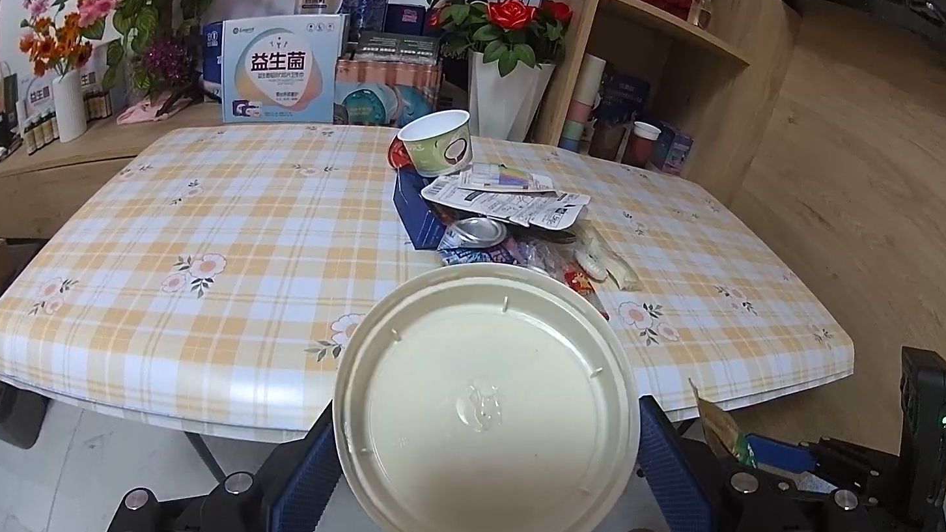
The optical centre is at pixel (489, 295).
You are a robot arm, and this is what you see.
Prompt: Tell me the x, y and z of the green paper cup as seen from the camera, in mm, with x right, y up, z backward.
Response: (-57, 164, -409)

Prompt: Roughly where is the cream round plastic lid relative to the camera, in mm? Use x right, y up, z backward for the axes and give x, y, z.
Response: (-1, -34, -105)

